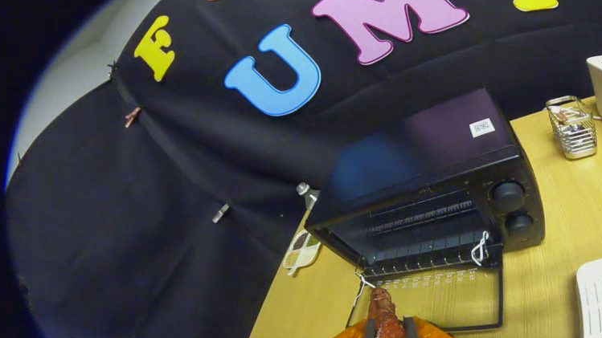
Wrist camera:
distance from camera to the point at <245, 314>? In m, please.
0.982 meters
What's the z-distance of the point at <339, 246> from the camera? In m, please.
0.415 meters
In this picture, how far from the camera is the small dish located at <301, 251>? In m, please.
0.723 meters
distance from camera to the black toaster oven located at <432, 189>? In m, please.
0.260 meters
